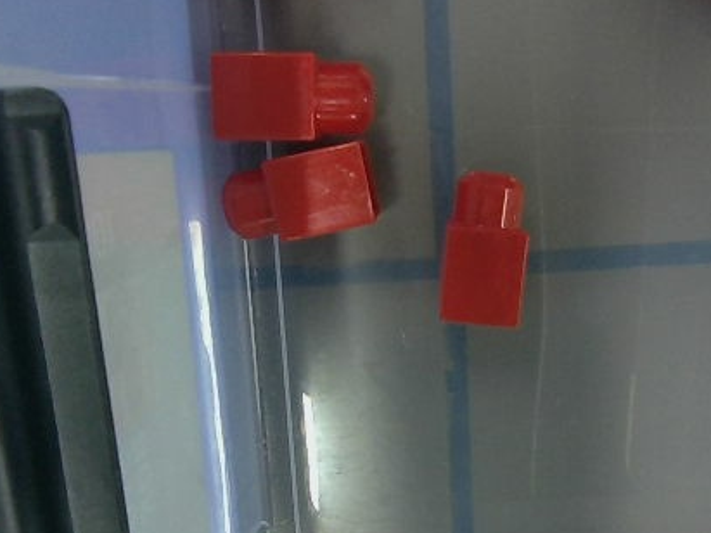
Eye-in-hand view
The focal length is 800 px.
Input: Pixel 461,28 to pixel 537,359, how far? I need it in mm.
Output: 139 mm
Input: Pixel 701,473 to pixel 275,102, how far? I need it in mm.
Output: 241 mm
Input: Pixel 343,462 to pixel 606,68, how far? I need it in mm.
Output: 198 mm
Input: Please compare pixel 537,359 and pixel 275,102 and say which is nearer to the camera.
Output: Pixel 275,102
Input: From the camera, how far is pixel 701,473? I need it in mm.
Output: 344 mm
